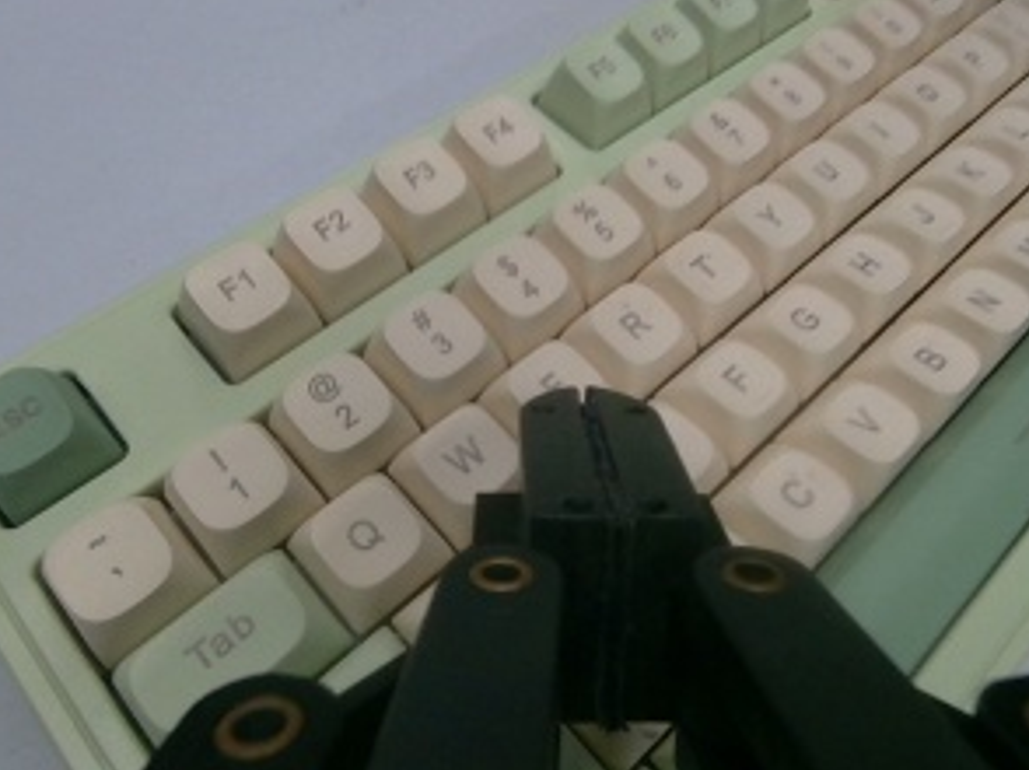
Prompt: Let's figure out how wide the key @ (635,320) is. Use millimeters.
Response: I'd estimate 17 mm.

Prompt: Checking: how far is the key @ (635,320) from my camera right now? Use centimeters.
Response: Estimated at 13 cm.

